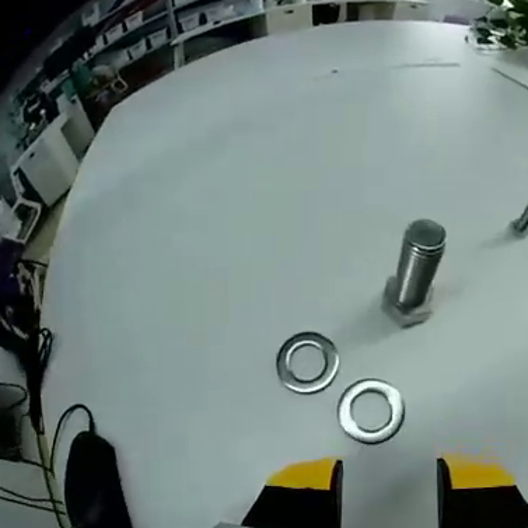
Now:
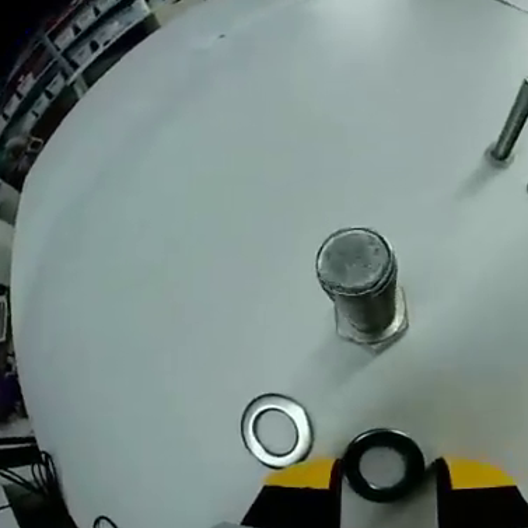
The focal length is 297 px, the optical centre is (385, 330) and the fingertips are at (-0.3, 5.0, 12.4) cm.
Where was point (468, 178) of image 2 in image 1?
[493, 237]
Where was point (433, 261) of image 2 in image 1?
[456, 283]
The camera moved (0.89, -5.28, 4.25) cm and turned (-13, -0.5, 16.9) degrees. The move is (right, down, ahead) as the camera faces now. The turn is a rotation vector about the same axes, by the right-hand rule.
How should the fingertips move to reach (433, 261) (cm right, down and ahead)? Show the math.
Match in image 1: (456, 283)
Lens distortion: small
Without the rotation = (456, 283) rotated by (13, 0.5, -16.9) degrees = (436, 190)
Parallax in y = 190 - 261 = -71 px
Pixels from centre = 190 - 330 = -140 px
Depth = (focal length * move down - pixels from centre * move ahead) / parallax = (297 * (-5.28) - (-140) * 4.25) / (-71) = (-1568.16 - (-595)) / (-71) = -973.16 / (-71) = 13.7 cm
Right of the camera = (x - centre x) * depth / focal length = (433 - 385) * 13.7 / 297 = 2.2 cm
Down from the camera = (y - centre y) * depth / focal length = (261 - 330) * 13.7 / 297 = -3.2 cm
From the fingertips = (right, down, depth) - fingertips = (2.2, -3.2, 13.7) - (-0.3, 5.0, 12.4) = (2.5, -8.2, 1.3) cm
Between the fingers? no
